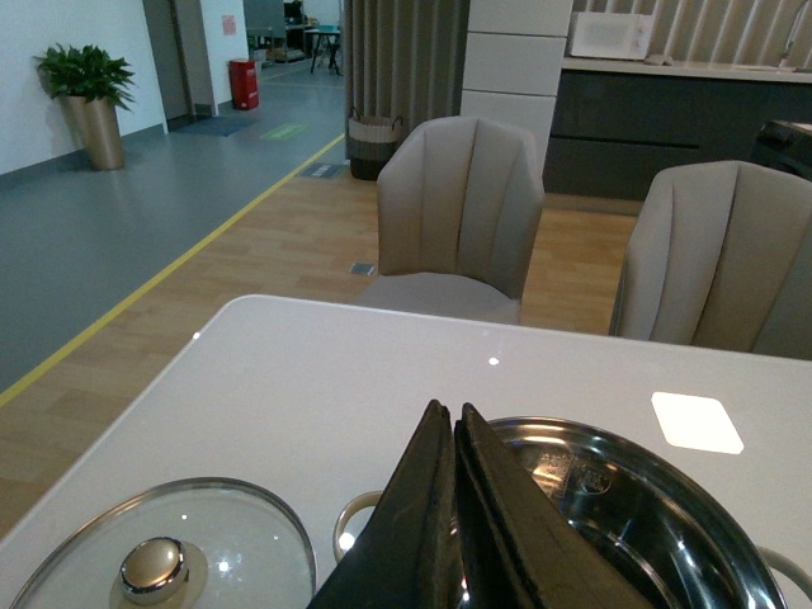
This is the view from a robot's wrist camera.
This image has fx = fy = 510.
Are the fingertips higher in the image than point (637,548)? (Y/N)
Y.
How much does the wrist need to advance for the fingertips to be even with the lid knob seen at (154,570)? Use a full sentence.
To be level with the lid knob seen at (154,570), the gripper must still advance 0.143 m.
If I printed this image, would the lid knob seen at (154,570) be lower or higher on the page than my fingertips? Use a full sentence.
The lid knob seen at (154,570) is lower in the image.
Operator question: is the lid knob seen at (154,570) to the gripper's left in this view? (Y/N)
Y
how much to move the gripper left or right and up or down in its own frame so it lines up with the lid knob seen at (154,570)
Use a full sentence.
Move the gripper 0.189 m to the left and 0.273 m down.
